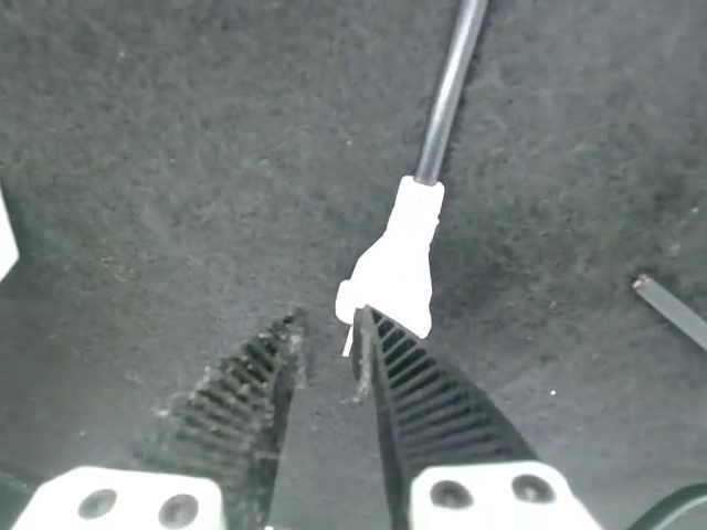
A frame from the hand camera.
Query: How far away from the viewer does pixel (207, 438) sit? Roughly is fine.
Result: The range from the camera to pixel (207, 438) is 0.09 m.
Query: Which one's further back, pixel (185, 170) or pixel (649, 419)?
Result: In this photo, of pixel (185, 170) and pixel (649, 419), the more distant one is pixel (649, 419).
Query: I'd like to know the distance between pixel (156, 501) and the white two-prong plug at (396, 263). Roughly is fine.
Result: The straight-line distance between pixel (156, 501) and the white two-prong plug at (396, 263) is 0.07 m.
Query: How much distance separates the camera from the white two-prong plug at (396, 263)? Roughly is fine.
Result: The white two-prong plug at (396, 263) appears at a camera distance of 0.12 m.
Query: Find the distance between pixel (249, 446) and the camera. Roughly is fine.
Result: Pixel (249, 446) is at a depth of 0.08 m.
Query: What is the depth value of pixel (244, 497)? Roughly is fine.
Result: The depth at pixel (244, 497) is 0.08 m.
Query: Distance of pixel (156, 501) from the lens? Roughly is fine.
Result: The depth at pixel (156, 501) is 0.07 m.
